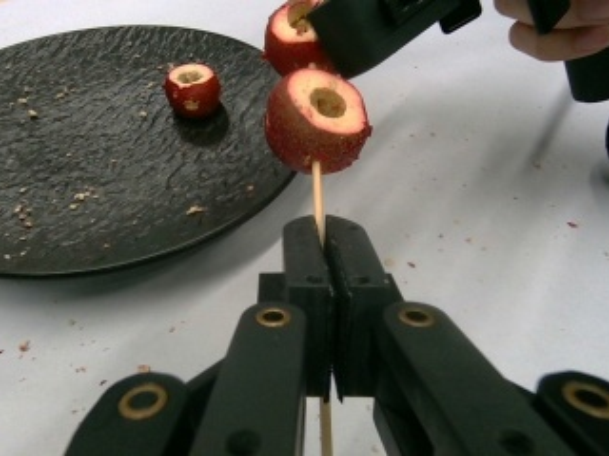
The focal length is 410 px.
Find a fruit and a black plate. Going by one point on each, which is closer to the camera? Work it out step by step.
Fruit: pixel (314, 118), depth: about 9.5 cm
Black plate: pixel (58, 194), depth: about 18.6 cm
Depths: 9.5 < 18.6
Answer: fruit
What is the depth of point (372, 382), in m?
0.08
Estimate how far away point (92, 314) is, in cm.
15.9
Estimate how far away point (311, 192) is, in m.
0.21
